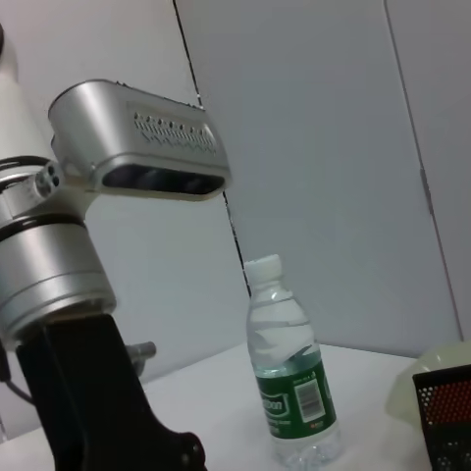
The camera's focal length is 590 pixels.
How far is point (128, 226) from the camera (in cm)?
88.6
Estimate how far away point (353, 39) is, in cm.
64.6
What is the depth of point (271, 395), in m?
0.495
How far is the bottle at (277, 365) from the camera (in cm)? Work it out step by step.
Actual size: about 5.8 cm
Endpoints: (254, 372), (321, 355)
Size in the image = sqrt((321 - 254)^2 + (372 - 355)^2) = 69 px
Depth = focal length * actual size / size in the image = 590 * 5.8 / 69 = 49.6 cm
